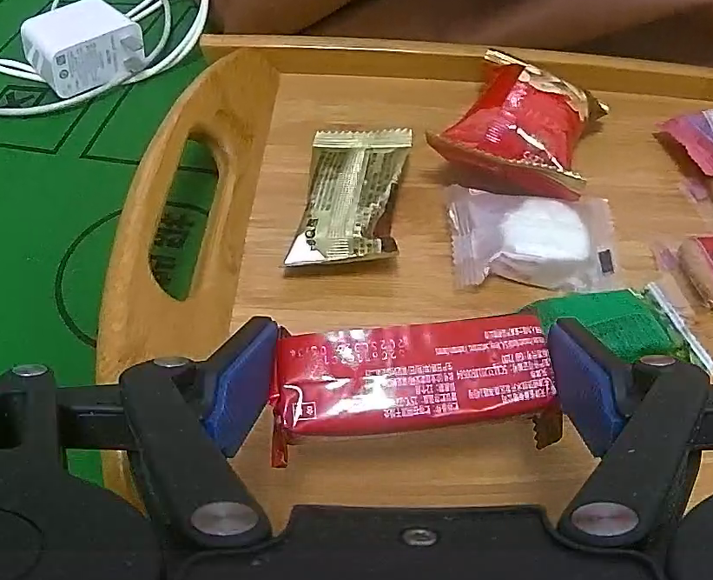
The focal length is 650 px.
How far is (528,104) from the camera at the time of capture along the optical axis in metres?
0.241

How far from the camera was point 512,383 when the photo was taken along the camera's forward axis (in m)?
0.148

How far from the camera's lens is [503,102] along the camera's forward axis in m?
0.243

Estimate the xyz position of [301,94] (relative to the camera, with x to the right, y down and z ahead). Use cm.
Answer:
(-2.7, -9.3, 30.1)

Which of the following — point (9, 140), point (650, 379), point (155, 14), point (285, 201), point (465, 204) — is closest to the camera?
point (650, 379)

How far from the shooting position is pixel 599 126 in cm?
29.2

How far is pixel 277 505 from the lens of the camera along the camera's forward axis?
0.179 meters

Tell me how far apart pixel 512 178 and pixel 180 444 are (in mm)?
186

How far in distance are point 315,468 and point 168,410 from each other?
0.340 feet

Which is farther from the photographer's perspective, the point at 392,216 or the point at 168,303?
the point at 392,216

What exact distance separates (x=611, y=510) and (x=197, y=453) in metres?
0.050

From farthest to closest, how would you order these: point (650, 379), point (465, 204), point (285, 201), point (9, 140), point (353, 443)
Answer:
point (9, 140), point (285, 201), point (465, 204), point (353, 443), point (650, 379)

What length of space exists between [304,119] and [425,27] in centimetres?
8.2

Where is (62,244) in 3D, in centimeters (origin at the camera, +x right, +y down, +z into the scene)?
(-12.3, -1.5, 25.0)

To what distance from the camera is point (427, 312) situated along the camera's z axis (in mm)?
222

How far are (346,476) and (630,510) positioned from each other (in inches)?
5.07

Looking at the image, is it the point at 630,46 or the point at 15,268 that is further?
the point at 630,46

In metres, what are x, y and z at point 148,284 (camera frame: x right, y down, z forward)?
(-0.064, 0.000, 0.195)

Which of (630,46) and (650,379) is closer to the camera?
(650,379)

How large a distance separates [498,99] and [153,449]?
0.209m

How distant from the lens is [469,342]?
0.501 ft

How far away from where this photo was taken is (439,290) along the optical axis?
8.98 inches

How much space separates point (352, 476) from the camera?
7.29 inches
